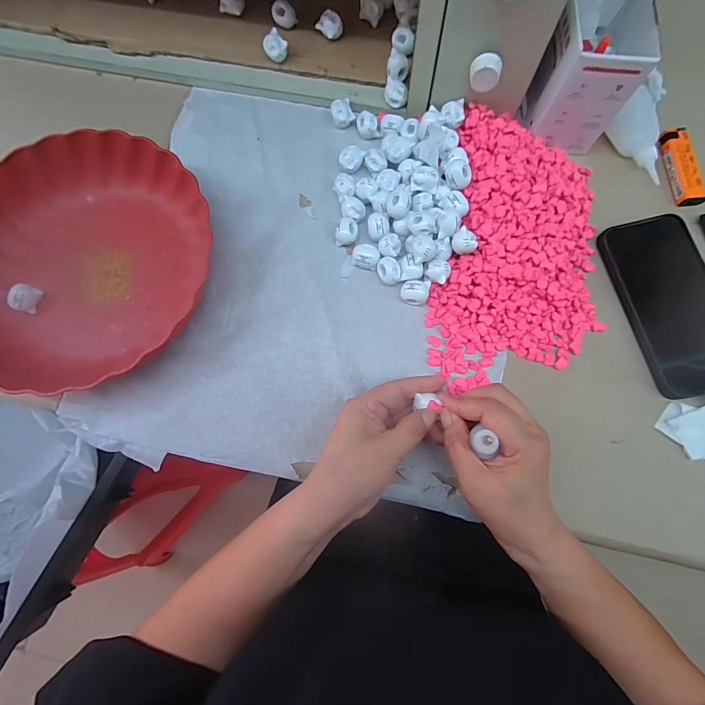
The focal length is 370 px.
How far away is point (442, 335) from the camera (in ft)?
1.10

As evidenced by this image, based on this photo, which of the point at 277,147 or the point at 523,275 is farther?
the point at 277,147

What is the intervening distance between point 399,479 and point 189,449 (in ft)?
0.58

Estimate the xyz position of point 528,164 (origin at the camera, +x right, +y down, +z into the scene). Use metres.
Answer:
(0.157, -0.168, 0.329)

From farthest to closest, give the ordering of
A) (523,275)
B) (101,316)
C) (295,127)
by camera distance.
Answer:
(295,127)
(101,316)
(523,275)

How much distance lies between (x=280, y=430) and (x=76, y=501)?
340 mm

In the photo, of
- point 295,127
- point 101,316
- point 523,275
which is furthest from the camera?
point 295,127

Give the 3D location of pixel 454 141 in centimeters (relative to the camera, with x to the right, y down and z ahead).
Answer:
(9.7, -20.0, 35.1)

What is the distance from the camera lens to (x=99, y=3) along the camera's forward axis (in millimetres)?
432

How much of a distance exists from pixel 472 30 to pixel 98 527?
2.376 ft

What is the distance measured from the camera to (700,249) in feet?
1.12

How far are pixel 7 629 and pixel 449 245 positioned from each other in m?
0.69

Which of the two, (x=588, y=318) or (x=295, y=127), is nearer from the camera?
(x=588, y=318)

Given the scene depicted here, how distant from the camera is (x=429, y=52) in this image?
1.066ft

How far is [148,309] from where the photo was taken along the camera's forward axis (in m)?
0.35

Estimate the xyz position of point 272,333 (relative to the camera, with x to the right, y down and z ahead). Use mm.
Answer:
(-73, -18, 339)

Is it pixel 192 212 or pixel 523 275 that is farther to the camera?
pixel 192 212

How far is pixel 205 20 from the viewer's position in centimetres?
41.6

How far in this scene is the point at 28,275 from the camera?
36.1 cm

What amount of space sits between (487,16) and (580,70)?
87 mm

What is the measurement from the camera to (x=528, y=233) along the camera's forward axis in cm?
31.6

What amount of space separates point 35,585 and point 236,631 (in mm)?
396

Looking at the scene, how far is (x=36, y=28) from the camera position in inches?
16.71
